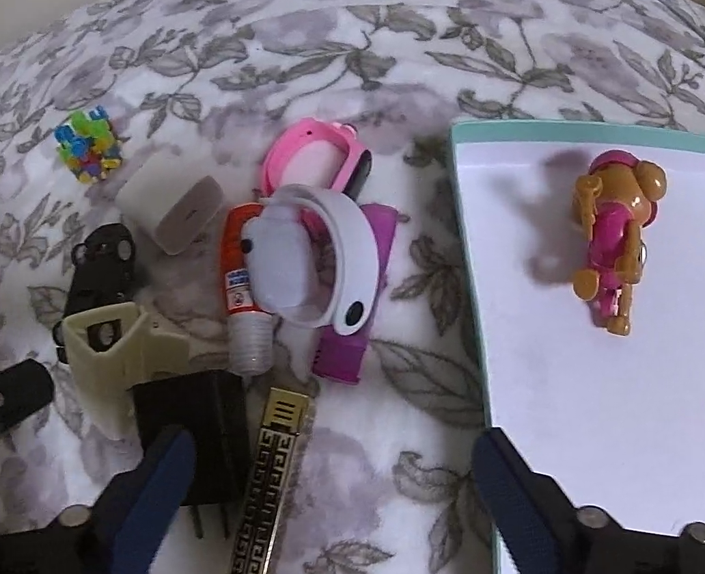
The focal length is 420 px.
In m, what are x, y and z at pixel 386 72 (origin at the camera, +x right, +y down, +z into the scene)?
(0.022, -0.132, 0.234)

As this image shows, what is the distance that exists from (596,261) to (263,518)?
0.542 ft

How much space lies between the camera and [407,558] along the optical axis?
0.460ft

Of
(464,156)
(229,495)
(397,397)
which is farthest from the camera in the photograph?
(464,156)

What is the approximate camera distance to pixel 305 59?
247 millimetres

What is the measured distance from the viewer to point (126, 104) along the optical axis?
0.256m

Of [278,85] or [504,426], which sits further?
[278,85]

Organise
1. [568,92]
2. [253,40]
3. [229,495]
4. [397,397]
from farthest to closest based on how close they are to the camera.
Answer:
[253,40] > [568,92] > [397,397] > [229,495]

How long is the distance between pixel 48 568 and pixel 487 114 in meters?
0.259

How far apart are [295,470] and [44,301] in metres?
0.184

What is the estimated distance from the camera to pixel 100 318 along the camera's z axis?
14.9cm

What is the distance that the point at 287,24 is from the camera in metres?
0.251

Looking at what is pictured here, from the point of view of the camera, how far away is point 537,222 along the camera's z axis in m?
0.186

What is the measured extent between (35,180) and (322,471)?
295 mm

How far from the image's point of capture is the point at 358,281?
14.9 cm

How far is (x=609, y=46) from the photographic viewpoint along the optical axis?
23.5cm

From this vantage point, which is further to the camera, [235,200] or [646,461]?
[235,200]

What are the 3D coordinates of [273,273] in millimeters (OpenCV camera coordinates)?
(-31, -5, 162)

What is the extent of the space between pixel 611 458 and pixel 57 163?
15.18 inches

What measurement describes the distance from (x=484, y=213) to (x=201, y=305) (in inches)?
5.55

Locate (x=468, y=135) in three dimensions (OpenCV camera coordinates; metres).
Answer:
(0.054, -0.071, 0.182)

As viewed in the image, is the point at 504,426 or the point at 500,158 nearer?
the point at 504,426

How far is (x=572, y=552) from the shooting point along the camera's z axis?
2.32 inches
